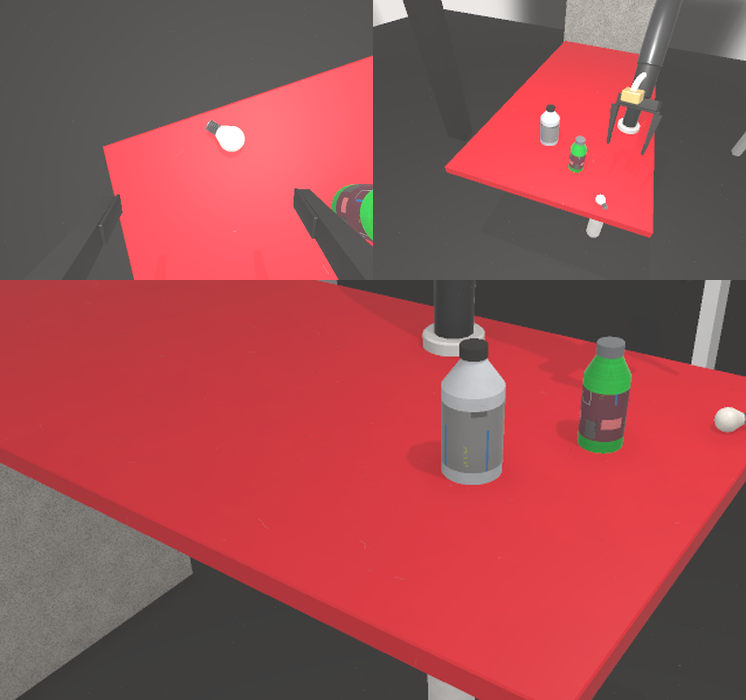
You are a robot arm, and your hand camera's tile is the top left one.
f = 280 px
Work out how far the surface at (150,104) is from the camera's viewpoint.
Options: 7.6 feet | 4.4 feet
4.4 feet

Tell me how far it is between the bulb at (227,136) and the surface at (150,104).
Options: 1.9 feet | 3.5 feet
3.5 feet

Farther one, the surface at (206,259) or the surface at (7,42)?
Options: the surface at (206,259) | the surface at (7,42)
the surface at (7,42)

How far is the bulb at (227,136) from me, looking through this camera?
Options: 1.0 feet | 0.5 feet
1.0 feet

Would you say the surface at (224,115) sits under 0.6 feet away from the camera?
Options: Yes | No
No

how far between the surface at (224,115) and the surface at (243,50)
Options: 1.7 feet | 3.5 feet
3.5 feet

